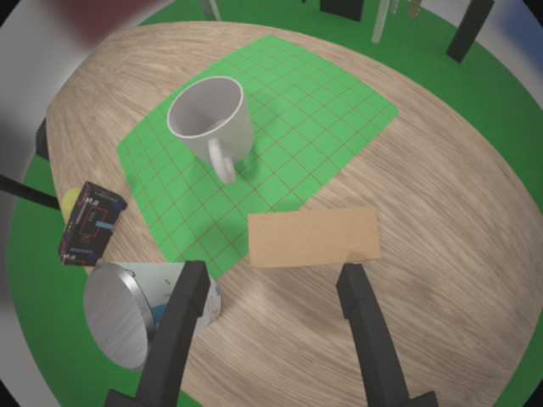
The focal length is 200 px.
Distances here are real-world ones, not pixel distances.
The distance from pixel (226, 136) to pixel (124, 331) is 16.4 cm.
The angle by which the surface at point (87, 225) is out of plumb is 0 deg.
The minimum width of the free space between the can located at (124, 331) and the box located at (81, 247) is 11.1 cm.
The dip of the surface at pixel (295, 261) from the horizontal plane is 1 deg.
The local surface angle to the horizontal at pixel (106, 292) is 0 deg.
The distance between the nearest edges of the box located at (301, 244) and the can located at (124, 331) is 4.8 cm.
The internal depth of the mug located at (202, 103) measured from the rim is 6.6 cm.
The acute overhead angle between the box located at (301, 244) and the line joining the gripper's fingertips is 4 deg.
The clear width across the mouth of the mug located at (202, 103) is 7.3 cm.
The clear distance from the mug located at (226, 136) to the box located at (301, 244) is 3.6 cm.
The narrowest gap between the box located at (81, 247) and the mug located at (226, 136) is 12.0 cm.
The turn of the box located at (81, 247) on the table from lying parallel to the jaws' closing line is 57 deg.
